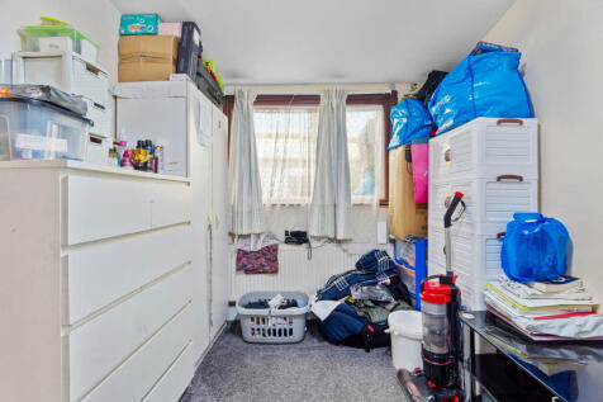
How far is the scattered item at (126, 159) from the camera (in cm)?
120.0
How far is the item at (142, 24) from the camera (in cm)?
167.5
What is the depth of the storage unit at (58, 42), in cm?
104.0
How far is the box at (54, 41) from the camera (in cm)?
104.0
